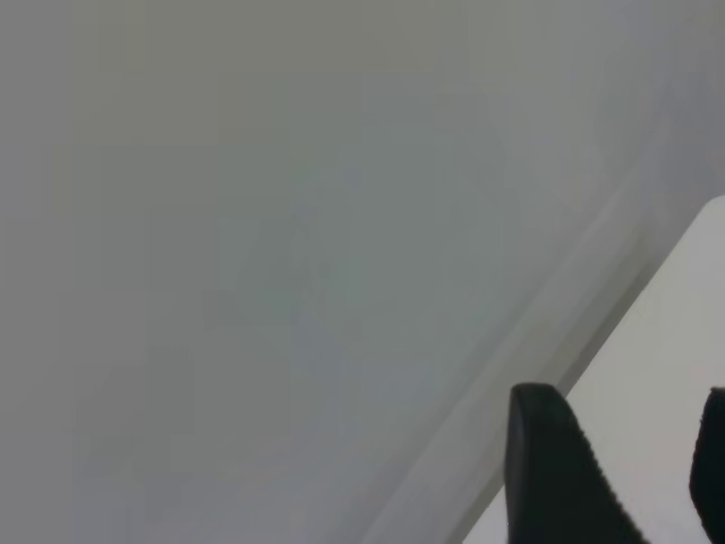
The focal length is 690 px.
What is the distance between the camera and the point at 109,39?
0.380 m

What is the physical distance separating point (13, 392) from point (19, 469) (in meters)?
0.049

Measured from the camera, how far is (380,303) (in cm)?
57.7

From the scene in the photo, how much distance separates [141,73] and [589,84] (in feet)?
1.539

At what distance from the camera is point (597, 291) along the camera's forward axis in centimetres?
81.1

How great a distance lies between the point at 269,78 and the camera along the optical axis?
17.72 inches

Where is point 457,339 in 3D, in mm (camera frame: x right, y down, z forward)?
(83, 57, 663)

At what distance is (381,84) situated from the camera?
20.27 inches

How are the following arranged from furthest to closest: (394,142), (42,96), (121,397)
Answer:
1. (394,142)
2. (121,397)
3. (42,96)

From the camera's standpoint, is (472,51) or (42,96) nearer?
(42,96)

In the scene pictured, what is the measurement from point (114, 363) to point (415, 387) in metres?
0.292

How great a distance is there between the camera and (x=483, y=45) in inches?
22.79

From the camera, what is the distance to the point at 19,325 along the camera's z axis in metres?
0.390

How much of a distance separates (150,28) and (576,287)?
0.545 m

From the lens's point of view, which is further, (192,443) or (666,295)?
(666,295)

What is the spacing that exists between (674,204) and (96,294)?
72.4cm

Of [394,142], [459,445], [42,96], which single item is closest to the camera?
[42,96]

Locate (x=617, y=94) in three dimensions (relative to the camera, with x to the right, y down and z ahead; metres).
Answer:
(0.261, -0.196, 0.737)

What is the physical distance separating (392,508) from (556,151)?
38.3cm

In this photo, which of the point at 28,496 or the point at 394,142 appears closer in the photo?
the point at 28,496

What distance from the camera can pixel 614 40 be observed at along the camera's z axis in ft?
2.326

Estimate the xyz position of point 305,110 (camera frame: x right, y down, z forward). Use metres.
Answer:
(-0.044, -0.116, 0.475)

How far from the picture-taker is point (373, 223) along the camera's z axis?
54.7cm
